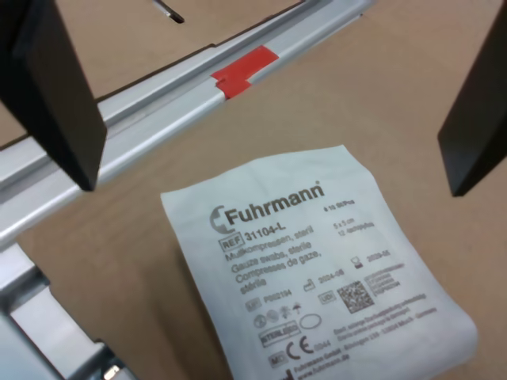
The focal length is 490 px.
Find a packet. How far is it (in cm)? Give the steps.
Pixel: (315, 288)
Opposite edges: (212, 320), (407, 240)
Size in pixels = √((407 - 212)² + (320 - 240)²) = 211 px
Real size ≈ 7.0 cm
Depth = focal length × real size / size in pixels = 490 × 7.0 / 211 = 16.3 cm
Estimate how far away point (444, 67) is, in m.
0.267
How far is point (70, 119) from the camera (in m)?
0.099
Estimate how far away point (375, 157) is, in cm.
22.2
